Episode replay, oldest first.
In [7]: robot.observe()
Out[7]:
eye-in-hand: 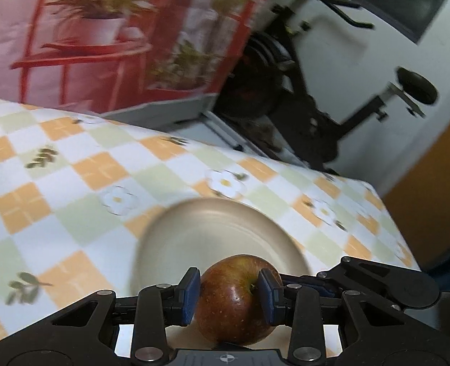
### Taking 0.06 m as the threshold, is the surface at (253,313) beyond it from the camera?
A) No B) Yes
B) Yes

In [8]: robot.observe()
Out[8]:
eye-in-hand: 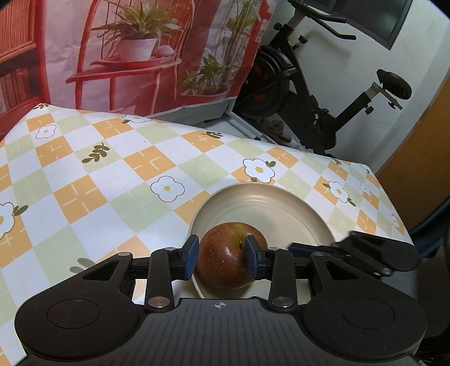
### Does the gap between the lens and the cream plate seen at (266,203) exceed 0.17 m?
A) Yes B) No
A) Yes

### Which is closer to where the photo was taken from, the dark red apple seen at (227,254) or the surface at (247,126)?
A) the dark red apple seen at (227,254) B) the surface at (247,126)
A) the dark red apple seen at (227,254)

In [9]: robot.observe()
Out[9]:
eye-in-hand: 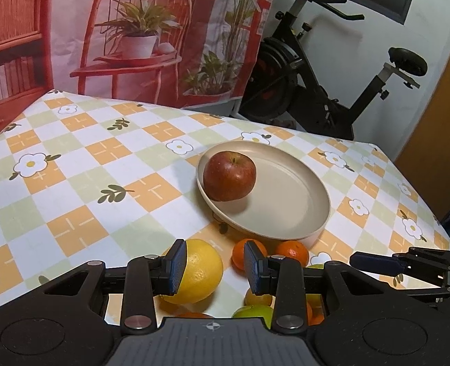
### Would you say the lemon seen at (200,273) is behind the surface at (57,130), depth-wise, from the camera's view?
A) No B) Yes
A) No

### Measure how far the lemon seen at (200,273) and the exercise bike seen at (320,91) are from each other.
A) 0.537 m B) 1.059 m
B) 1.059 m

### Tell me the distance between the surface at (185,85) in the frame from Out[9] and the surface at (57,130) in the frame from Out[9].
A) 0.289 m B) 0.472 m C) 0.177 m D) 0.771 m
D) 0.771 m

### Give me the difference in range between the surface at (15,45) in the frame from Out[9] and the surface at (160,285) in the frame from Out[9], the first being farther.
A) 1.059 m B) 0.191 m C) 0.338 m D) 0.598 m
C) 0.338 m

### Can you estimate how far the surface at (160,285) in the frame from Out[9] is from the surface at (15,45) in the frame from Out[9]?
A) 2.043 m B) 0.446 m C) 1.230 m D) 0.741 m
D) 0.741 m

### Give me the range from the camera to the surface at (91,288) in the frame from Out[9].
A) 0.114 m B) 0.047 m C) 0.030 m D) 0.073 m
D) 0.073 m

